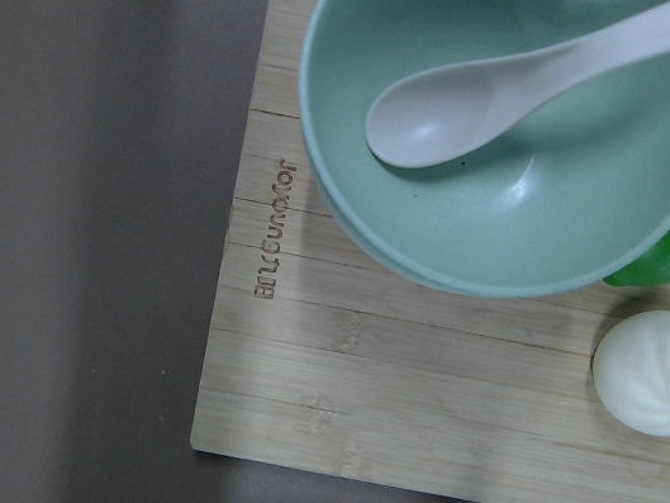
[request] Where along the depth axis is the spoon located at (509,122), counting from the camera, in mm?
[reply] 219 millimeters
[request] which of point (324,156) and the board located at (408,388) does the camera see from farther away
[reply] the board located at (408,388)
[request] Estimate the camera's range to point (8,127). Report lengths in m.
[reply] 0.310 meters
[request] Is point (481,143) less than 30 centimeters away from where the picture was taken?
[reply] yes
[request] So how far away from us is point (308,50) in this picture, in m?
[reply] 0.186 meters
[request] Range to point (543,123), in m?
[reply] 0.237 meters
